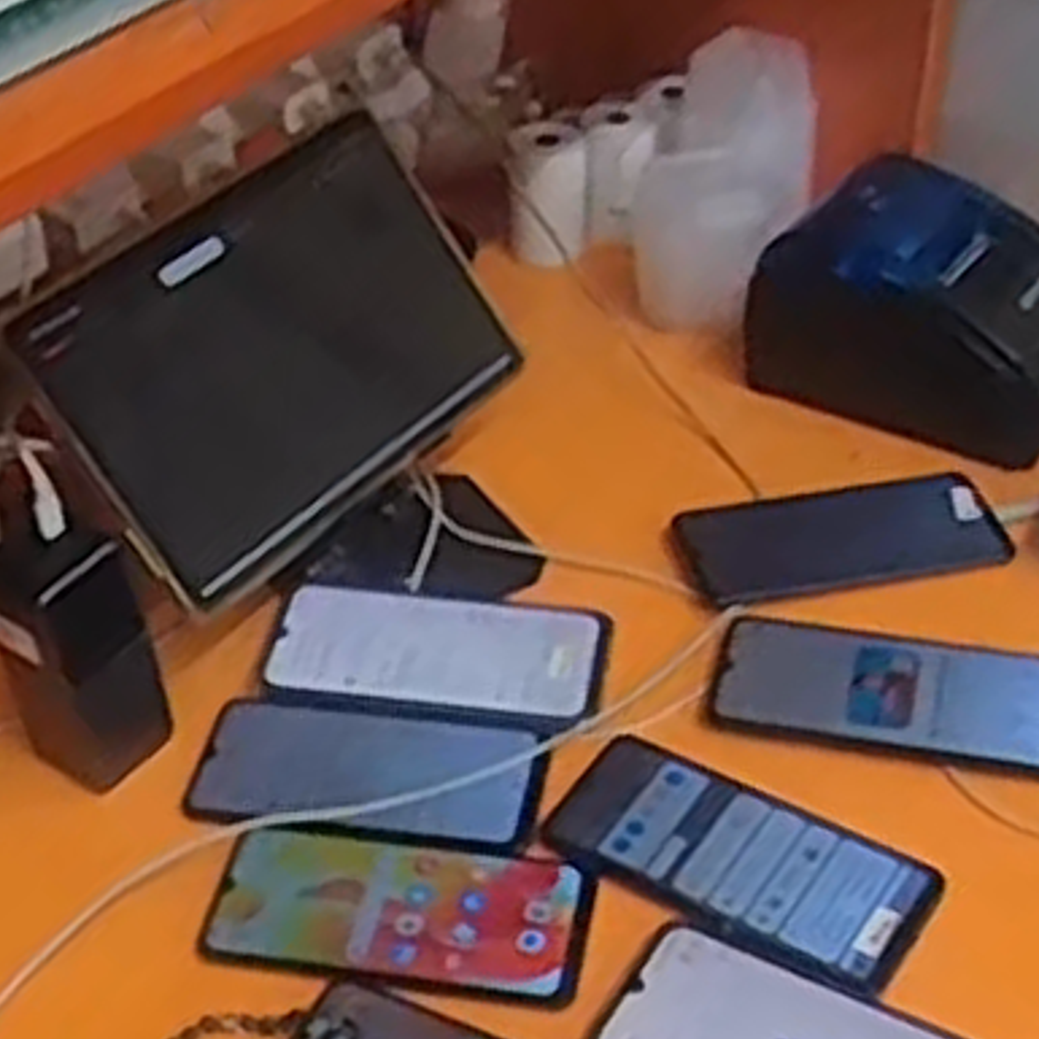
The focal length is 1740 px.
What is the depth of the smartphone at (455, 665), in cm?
86.1
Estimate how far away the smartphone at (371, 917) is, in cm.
75.6
